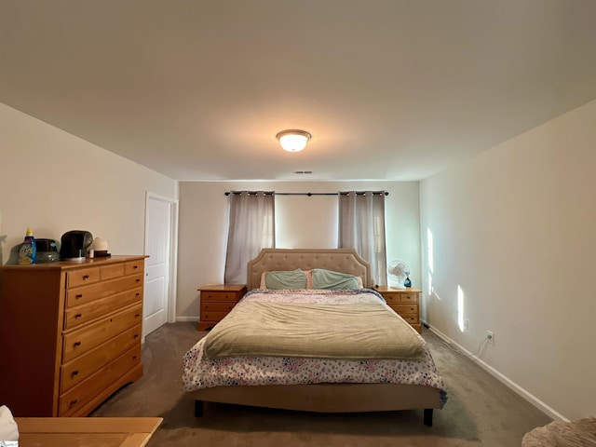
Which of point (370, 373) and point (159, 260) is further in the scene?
point (159, 260)

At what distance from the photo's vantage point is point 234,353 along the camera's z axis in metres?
2.07

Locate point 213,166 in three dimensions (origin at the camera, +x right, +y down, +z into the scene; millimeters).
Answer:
(-1150, -782, 3650)

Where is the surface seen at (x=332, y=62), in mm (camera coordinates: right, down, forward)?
(191, -877, 1460)

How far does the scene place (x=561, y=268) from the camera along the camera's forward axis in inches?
81.8

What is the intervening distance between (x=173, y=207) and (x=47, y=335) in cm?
297

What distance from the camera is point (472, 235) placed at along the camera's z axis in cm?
315

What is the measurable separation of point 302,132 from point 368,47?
42.9 inches

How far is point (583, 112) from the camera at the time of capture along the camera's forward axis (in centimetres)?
191

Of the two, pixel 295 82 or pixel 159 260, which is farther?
pixel 159 260

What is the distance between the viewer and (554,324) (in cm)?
211

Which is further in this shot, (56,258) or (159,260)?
(159,260)

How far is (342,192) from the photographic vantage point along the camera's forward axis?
4.58 metres

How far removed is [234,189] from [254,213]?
0.58 meters

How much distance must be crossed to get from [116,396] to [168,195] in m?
2.84

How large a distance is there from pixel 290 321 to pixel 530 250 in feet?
7.33

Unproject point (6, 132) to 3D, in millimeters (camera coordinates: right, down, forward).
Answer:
(-2147, -668, 1967)

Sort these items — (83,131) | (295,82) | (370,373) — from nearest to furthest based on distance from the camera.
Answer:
(295,82) < (370,373) < (83,131)

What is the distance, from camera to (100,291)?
2217 mm

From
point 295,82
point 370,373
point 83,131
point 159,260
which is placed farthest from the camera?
point 159,260

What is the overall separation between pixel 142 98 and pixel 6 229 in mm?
1429

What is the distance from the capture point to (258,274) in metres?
4.30

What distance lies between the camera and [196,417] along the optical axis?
6.95ft
